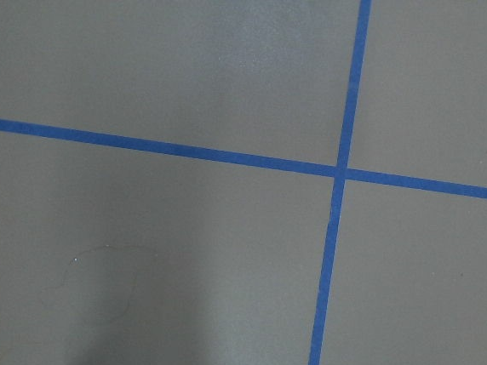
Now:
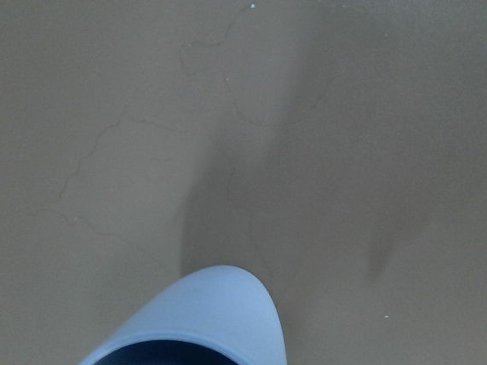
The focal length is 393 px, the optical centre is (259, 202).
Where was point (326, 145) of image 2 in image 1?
[144, 324]
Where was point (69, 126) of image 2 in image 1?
out of view
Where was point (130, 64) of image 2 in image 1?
[10, 311]
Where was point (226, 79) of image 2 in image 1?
[72, 303]
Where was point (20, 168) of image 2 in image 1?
out of view
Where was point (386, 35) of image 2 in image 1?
[157, 255]
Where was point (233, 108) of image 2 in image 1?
[81, 319]
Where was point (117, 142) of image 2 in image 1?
[13, 360]
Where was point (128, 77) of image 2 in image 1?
[11, 319]
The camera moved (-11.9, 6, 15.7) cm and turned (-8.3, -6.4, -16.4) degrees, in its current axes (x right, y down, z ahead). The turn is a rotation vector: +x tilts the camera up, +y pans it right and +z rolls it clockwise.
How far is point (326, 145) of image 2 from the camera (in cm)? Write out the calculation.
Match in image 1: (144, 324)
Lens distortion: small
Without the rotation = (144, 324) rotated by (8.3, 6.4, 16.4) degrees = (172, 233)
Shift in x = 172 − 326 = -154 px
Pixels from centre = 172 − 259 = -87 px
Depth = (focal length × move right − pixels from centre × move ahead) ÷ shift = (393 × (-11.9) − (-87) × 15.7) ÷ (-154) = (-4676.7 − (-1365.9)) ÷ (-154) = -3310.8 ÷ (-154) = 21.5 cm
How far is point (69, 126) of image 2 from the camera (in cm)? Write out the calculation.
Match in image 1: out of view, so can't triangulate
Depth ≈ 22.4 cm
